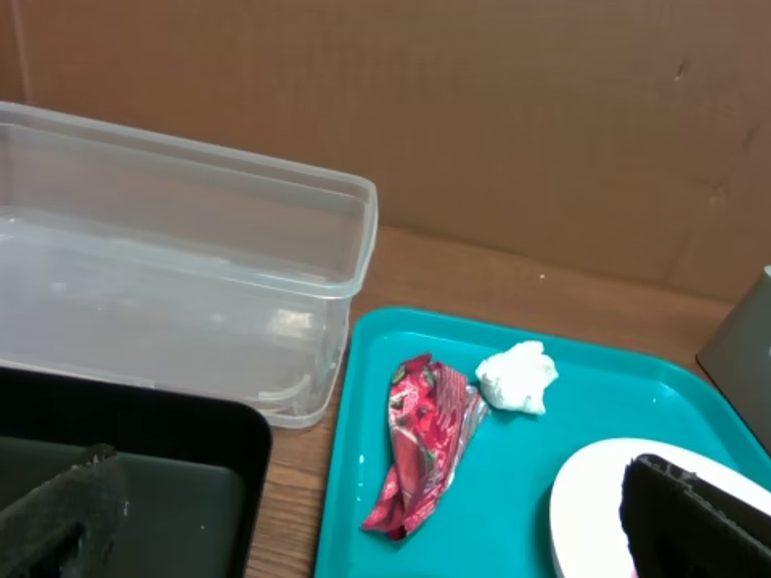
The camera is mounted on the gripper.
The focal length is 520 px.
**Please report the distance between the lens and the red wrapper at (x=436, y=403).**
About 33.7 cm

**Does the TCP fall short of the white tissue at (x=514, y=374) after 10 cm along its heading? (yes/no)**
Yes

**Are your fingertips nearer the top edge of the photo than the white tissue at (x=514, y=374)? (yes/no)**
No

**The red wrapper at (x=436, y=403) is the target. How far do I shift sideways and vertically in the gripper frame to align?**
Right 3.9 cm / down 14.2 cm

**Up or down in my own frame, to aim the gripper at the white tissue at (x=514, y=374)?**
Down

